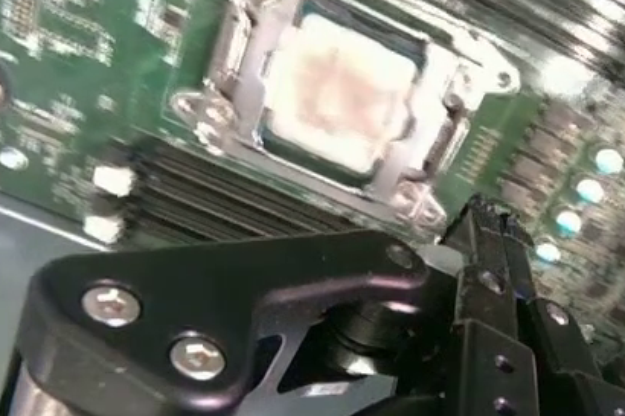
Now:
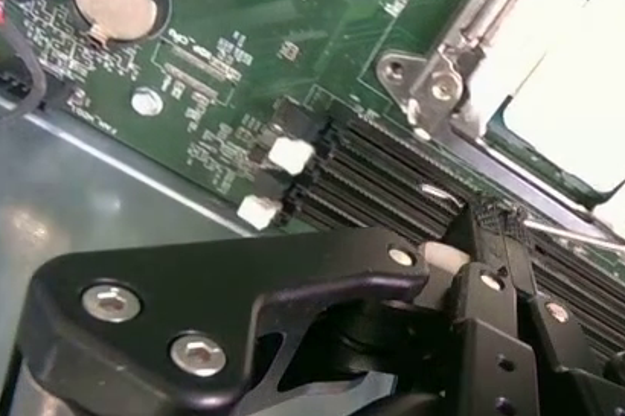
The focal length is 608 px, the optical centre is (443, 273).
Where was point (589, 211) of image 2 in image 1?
[362, 190]
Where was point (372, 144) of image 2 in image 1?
[182, 163]
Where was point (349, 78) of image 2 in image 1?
[155, 116]
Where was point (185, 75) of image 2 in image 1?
[35, 132]
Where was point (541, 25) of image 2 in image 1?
[272, 52]
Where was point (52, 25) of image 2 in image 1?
out of view
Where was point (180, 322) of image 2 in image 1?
on the gripper
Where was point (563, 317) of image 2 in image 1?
on the gripper
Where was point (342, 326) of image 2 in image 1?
on the gripper
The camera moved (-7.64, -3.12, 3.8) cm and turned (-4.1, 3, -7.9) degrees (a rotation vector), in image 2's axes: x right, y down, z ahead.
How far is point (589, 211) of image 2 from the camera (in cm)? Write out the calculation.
Match in image 1: (362, 190)
Lens distortion: small
With the camera's turn undone = (362, 190) rotated by (4.1, -3, 7.9) degrees = (344, 132)
Disparity in x = 344 - 589 = -245 px
Pixels from centre = 344 - 443 = -99 px
Depth = (focal length · move right - pixels from centre · move ahead) / disparity = (608 · (-7.64) - (-99) · 3.8) / (-245) = (-4645.12 - (-376.2)) / (-245) = -4268.92 / (-245) = 17.4 cm
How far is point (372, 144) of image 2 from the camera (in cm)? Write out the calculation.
Match in image 1: (182, 163)
Lens distortion: small
With the camera's turn undone = (182, 163) rotated by (4.1, -3, 7.9) degrees = (160, 75)
Disparity in x = 160 - 372 = -212 px
Pixels from centre = 160 - 443 = -283 px
Depth = (focal length · move right - pixels from centre · move ahead) / disparity = (608 · (-7.64) - (-283) · 3.8) / (-212) = (-4645.12 - (-1075.4)) / (-212) = -3569.72 / (-212) = 16.8 cm
